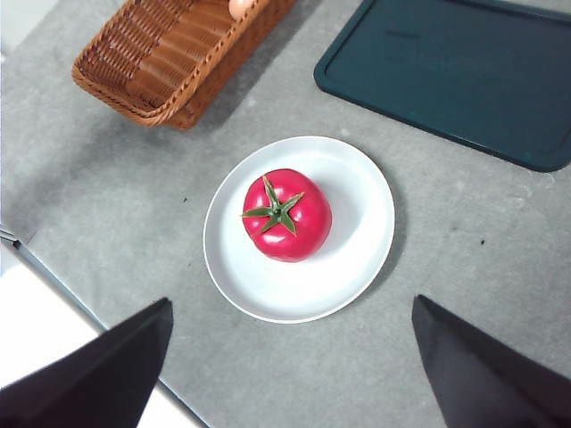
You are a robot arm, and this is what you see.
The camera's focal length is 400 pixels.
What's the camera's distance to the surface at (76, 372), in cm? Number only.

8

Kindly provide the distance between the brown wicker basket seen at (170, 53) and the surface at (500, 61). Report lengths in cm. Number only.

39

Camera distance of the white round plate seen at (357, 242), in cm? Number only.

36

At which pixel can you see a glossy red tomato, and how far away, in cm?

(285, 215), 32 centimeters

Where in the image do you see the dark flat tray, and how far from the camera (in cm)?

(455, 75), 40 centimeters

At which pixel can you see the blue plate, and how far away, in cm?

No blue plate in view

